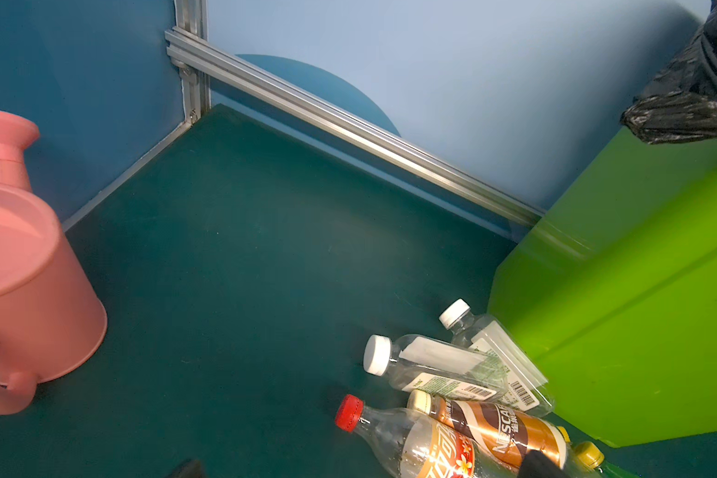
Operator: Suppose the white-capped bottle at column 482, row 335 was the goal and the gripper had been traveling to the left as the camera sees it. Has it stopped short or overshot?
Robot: Overshot
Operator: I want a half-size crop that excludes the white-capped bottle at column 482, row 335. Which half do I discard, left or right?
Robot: Right
